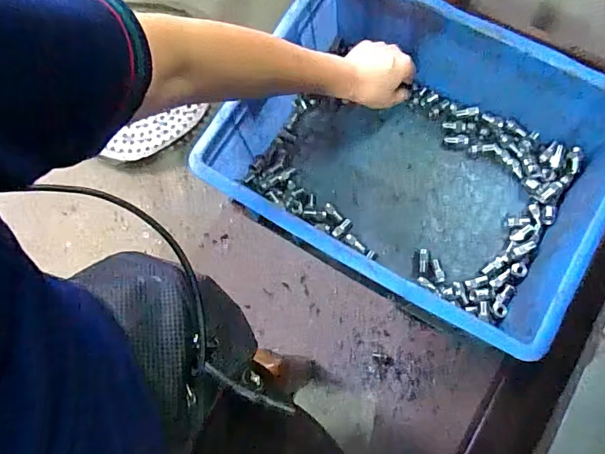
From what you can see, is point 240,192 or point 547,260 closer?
point 240,192

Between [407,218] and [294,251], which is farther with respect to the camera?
[294,251]

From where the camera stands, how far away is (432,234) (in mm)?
554

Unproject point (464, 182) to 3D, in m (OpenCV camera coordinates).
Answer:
(0.214, -0.058, 0.572)

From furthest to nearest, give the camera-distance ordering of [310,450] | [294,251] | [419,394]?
[294,251] > [419,394] > [310,450]

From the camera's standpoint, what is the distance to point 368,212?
57.1cm

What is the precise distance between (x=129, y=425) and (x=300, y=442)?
0.482 ft

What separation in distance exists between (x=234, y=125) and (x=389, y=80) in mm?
187

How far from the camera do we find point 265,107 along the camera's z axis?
541mm

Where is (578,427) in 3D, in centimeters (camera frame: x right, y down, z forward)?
(19.8, 14.3, 29.9)

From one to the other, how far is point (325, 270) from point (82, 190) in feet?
2.04

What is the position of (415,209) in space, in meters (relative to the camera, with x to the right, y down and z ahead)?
(0.146, -0.021, 0.564)

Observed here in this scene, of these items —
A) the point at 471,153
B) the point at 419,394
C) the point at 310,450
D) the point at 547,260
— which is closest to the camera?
the point at 310,450

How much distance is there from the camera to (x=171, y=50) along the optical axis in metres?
0.34

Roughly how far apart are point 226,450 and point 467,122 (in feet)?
1.58

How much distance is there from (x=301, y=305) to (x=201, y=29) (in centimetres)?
62.9

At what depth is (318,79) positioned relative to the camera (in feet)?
1.49

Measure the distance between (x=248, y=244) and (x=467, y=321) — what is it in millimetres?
625

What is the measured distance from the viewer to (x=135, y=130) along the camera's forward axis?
1052 mm

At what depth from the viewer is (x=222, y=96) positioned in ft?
1.38

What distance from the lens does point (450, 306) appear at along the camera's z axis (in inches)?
15.89

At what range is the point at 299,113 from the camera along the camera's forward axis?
62.1 cm

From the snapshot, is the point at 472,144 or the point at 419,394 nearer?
the point at 472,144
